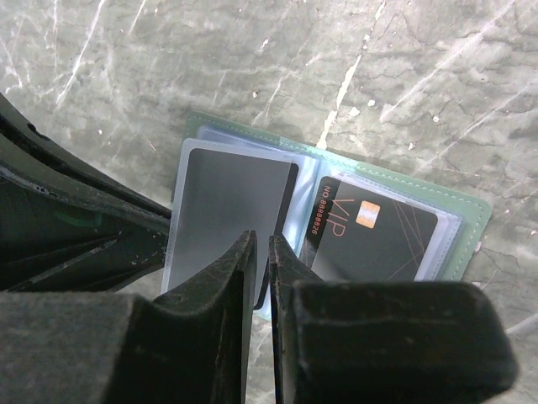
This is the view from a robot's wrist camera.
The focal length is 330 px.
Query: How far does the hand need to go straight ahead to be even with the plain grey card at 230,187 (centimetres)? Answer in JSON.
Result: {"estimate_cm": 1.9}
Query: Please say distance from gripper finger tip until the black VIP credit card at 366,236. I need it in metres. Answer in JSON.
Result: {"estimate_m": 0.045}
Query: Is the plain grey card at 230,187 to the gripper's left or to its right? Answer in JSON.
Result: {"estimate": "left"}
